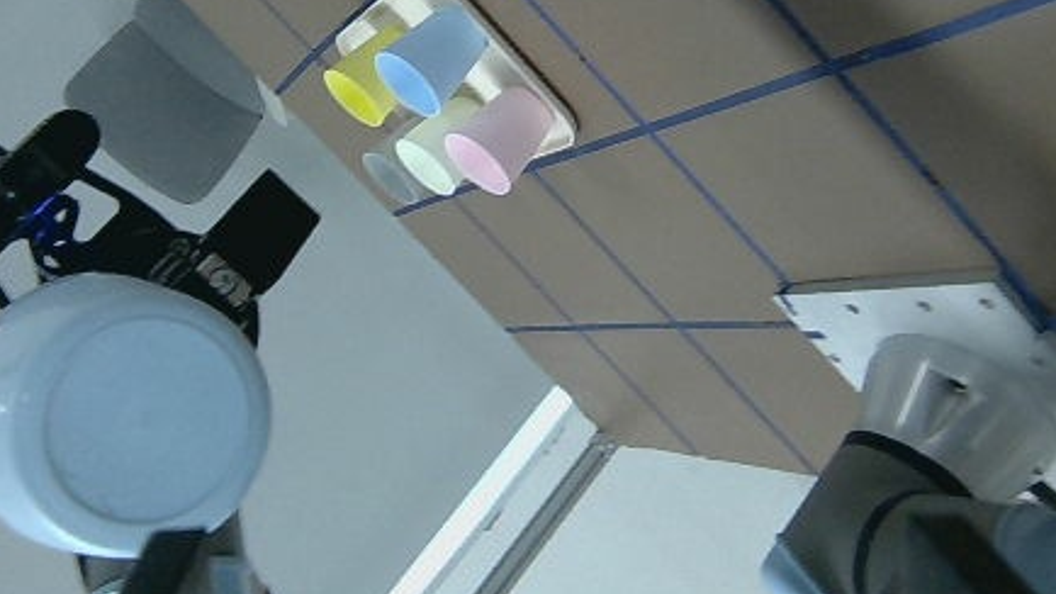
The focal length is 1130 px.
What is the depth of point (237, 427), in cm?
36.6
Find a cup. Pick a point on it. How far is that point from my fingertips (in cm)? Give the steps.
Where the fingertips would meet: pixel (550, 546), depth ≈ 16.0 cm
Cup: pixel (502, 137), depth ≈ 102.8 cm
Forward = object depth − fingertip depth = 102.8 − 16.0 = 86.8 cm
Right of the fingertips ≈ 2.0 cm
Down from the fingertips ≈ -5.9 cm
Total distance = √(forward² + right² + down²) = √(86.8² + 2.0² + (-5.9)²) = 87.0 cm
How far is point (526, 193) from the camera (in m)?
1.245
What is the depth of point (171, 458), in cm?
36.0
